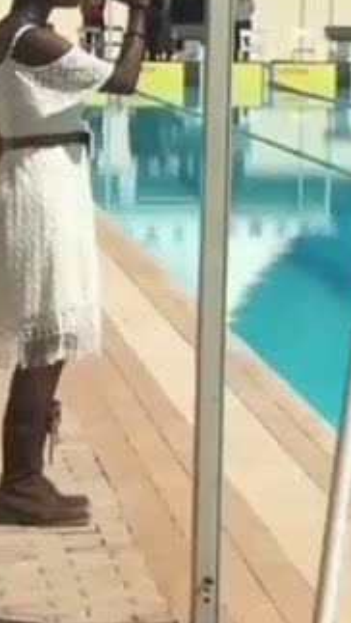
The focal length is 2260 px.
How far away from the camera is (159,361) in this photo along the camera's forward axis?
9881 millimetres

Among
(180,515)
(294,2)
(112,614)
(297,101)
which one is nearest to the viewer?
(112,614)

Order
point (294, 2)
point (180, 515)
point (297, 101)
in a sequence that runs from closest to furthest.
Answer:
point (180, 515) → point (297, 101) → point (294, 2)

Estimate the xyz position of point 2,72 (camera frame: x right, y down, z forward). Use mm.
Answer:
(-489, -677, 6383)

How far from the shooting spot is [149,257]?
44.5 ft

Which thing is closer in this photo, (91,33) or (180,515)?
(180,515)

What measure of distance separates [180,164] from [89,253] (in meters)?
16.9

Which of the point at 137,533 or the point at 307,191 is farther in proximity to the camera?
the point at 307,191

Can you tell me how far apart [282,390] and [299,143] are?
16.1 m

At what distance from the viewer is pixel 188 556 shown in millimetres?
6479

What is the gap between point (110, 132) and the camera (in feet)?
87.5

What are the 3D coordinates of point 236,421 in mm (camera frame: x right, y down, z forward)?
(231, 418, 8654)

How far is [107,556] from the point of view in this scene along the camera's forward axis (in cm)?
654

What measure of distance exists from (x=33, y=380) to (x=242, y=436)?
194 centimetres

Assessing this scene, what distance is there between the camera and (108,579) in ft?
20.6

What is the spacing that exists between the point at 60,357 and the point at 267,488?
131cm

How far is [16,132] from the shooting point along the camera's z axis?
6.39 meters

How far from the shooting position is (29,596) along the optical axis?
610 centimetres

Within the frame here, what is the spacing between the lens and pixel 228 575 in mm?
6327

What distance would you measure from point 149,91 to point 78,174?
24.4m

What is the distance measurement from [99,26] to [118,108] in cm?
340

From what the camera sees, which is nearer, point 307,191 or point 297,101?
point 307,191

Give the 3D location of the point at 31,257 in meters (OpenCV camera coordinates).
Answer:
(-0.41, -0.15, 6.38)
